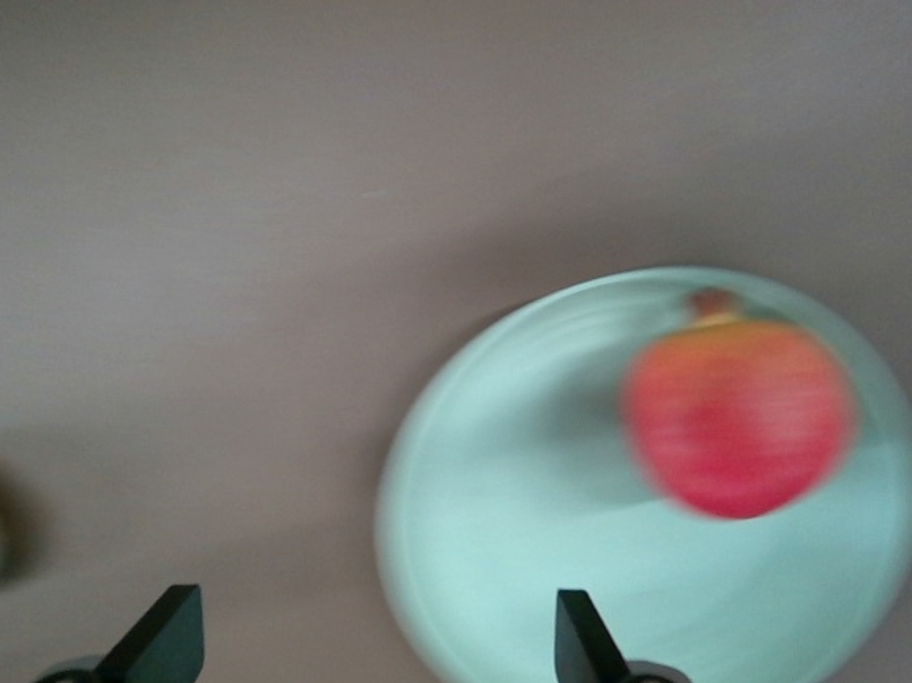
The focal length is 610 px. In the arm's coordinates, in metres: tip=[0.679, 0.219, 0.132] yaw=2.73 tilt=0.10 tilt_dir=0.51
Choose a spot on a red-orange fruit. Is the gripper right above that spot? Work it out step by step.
Red-orange fruit: pixel (734, 417)
Spot straight below the gripper: (414, 463)
Error right in the image ≈ 0.118 m
Error up in the image ≈ 0.035 m
Image right, in the arm's axes = (cos(yaw), sin(yaw)) = (cos(2.73), sin(2.73)) = (-0.916, 0.400)
Image up, in the arm's axes = (-sin(yaw), cos(yaw)) = (-0.400, -0.916)
Move = error right · image right + error up · image up = 0.118 · (-0.916, 0.400) + 0.035 · (-0.400, -0.916) = (-0.122, 0.015) m
New position = tip + move = (0.679, 0.219) + (-0.122, 0.015) = (0.557, 0.234) m
Distance to move = √((-0.122)² + 0.015²) = 0.123 m
Lined up (within 0.02 m)? 0.123 ≥ 0.02, so no
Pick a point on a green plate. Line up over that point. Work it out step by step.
Green plate: pixel (530, 535)
Spot straight below the gripper: (414, 463)
Error right in the image ≈ 0.055 m
Error up in the image ≈ -0.041 m
Image right, in the arm's axes = (cos(yaw), sin(yaw)) = (cos(2.73), sin(2.73)) = (-0.916, 0.400)
Image up, in the arm's axes = (-sin(yaw), cos(yaw)) = (-0.400, -0.916)
Move = error right · image right + error up · image up = 0.055 · (-0.916, 0.400) + (-0.041) · (-0.400, -0.916) = (-0.034, 0.060) m
New position = tip + move = (0.679, 0.219) + (-0.034, 0.060) = (0.645, 0.279) m
Distance to move = √((-0.034)² + 0.060²) = 0.069 m
Lined up before the move (within 0.02 m)? 0.069 ≥ 0.02, so no
